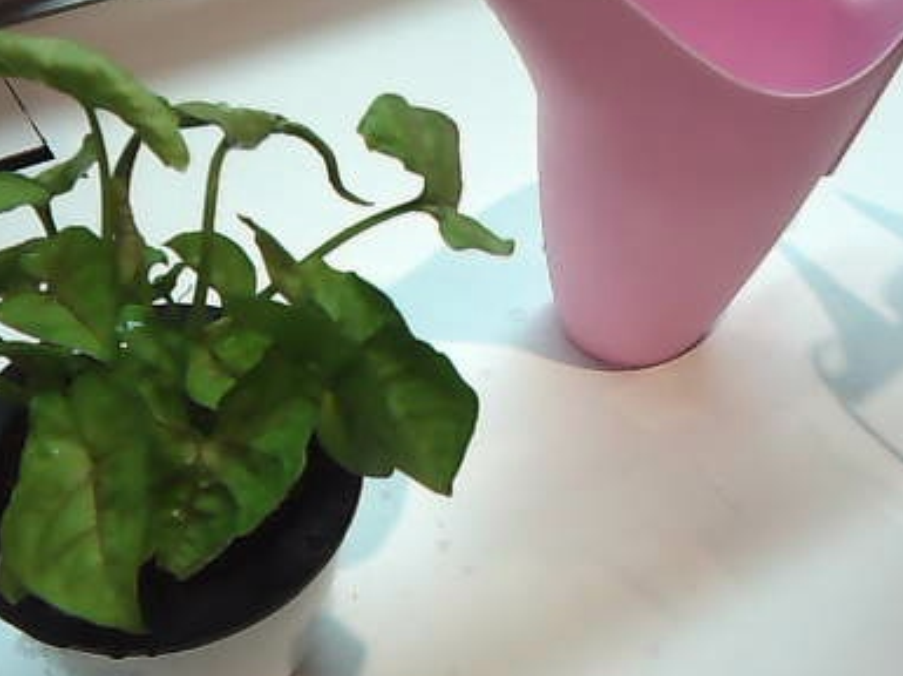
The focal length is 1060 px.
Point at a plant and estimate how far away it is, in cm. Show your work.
Location: (174, 416)
Endpoints: (82, 618), (167, 101)
Apparent size = √((167 − 82)² + (618 − 101)²) = 524 px
Actual size ≈ 12.8 cm
Depth = focal length × actual size / apparent size = 1060 × 12.8 / 524 = 25.9 cm
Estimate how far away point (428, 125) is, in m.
0.314
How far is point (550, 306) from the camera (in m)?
0.577
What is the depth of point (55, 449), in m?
0.252
